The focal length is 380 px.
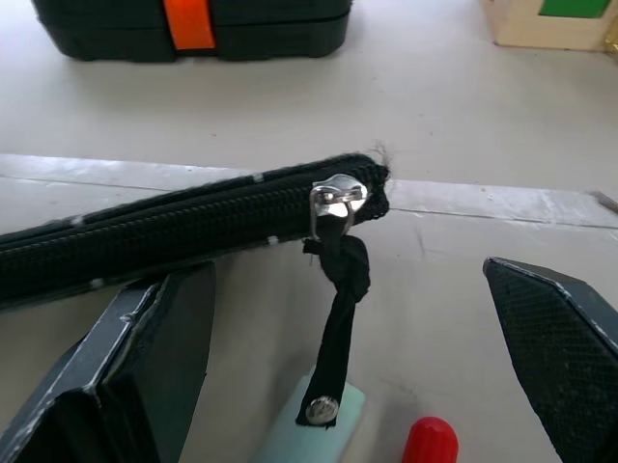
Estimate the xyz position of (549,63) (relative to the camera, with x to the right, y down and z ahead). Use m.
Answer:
(0.175, -0.121, 0.266)

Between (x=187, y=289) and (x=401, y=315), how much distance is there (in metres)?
0.084

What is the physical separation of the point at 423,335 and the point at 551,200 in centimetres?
10.4

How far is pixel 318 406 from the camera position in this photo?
9.7 cm

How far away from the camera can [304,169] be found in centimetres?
9.2

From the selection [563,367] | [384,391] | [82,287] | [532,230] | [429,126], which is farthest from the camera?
[429,126]

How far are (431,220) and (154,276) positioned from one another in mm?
125

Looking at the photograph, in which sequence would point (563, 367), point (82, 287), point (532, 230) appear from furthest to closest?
point (532, 230), point (82, 287), point (563, 367)

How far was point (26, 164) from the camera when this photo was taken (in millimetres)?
205

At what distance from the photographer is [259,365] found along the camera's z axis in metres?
0.129

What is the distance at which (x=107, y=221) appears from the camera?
86mm

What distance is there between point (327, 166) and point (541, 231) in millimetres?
125

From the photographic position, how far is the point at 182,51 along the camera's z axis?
0.273m

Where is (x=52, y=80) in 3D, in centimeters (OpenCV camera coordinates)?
(-18.1, -11.0, 27.0)

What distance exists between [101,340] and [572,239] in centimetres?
18.3

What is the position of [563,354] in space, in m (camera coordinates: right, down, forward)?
(0.048, 0.022, 0.069)

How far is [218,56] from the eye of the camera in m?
0.275

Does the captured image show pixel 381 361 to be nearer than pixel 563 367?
No

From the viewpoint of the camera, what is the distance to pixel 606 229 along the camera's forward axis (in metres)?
0.168

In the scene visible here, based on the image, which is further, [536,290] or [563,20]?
[563,20]

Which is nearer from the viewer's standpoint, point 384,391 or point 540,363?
point 540,363

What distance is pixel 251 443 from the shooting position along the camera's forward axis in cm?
11.5

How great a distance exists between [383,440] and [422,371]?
2.5 centimetres
